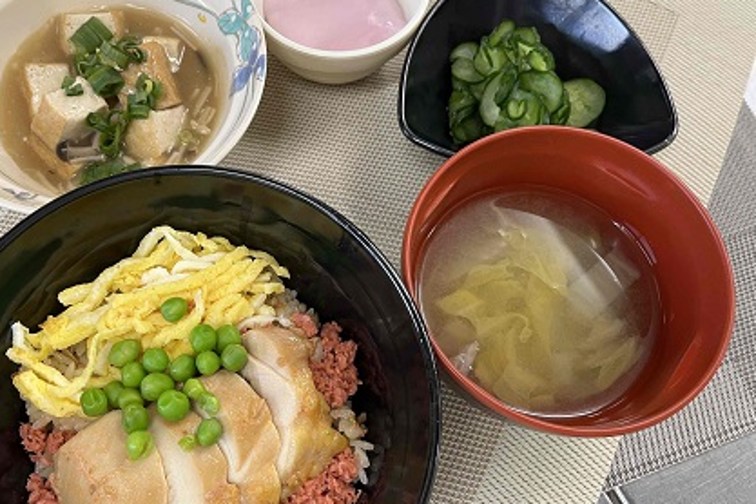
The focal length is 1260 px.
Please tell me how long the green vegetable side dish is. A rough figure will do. I'd say 0.06 meters.
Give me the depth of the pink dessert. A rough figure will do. Its depth is about 0.56 meters.
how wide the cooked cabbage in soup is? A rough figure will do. My estimate is 0.10 meters.
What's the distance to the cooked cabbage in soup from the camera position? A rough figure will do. It's roughly 0.49 meters from the lens.
